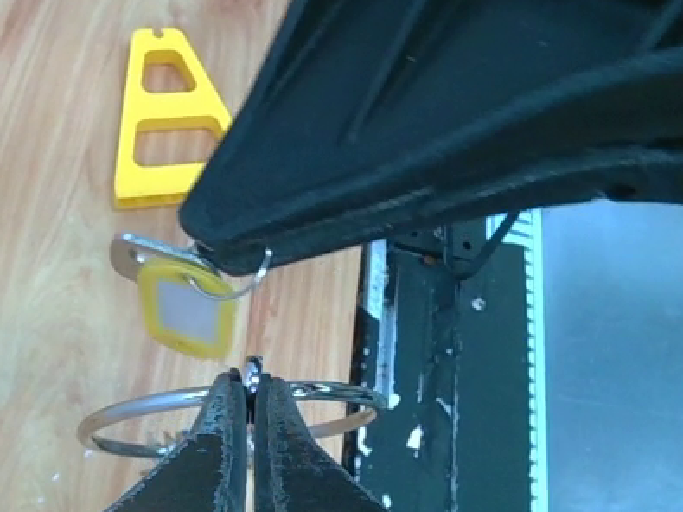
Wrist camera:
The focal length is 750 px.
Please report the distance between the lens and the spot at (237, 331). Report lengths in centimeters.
approx. 45.3 centimeters
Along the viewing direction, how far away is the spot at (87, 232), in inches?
approx. 17.5 inches
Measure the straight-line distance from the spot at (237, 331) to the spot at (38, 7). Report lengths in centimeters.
approx. 26.0 centimeters
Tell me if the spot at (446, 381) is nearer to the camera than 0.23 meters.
nope
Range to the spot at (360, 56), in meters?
approx. 0.145 meters
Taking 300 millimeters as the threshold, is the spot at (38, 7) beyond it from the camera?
yep
